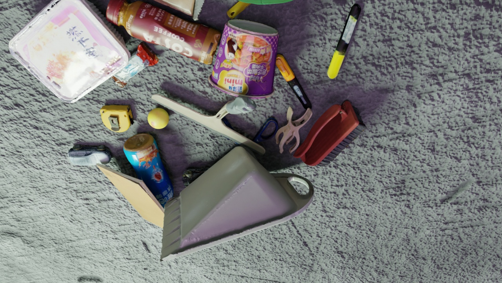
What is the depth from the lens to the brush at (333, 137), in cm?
67.5
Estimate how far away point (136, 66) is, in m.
0.626
